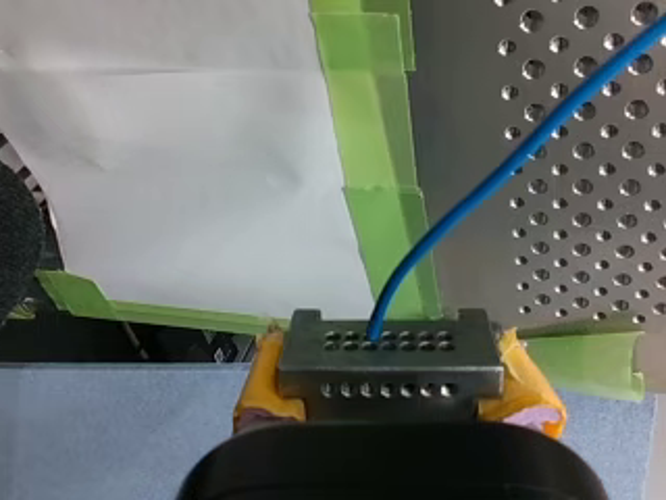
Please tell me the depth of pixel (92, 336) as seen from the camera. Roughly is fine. About 81cm.
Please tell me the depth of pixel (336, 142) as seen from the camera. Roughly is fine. About 32cm.
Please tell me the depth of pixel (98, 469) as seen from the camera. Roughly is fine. About 57cm.
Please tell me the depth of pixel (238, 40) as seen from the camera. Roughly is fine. About 30cm.
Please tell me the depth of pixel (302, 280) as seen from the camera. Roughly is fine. About 41cm.
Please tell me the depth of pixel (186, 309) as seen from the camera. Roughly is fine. About 49cm.
